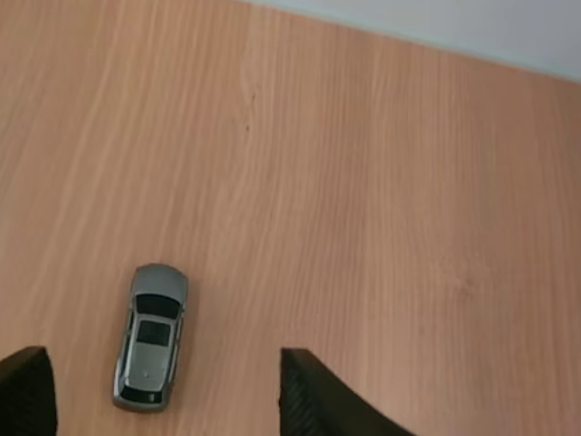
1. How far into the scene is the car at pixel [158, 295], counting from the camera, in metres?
The distance between the lens and the car at pixel [158, 295] is 0.241 metres.
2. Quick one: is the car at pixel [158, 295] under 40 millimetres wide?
yes
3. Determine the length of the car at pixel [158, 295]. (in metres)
The real-world length of the car at pixel [158, 295] comes to approximately 0.066 metres.
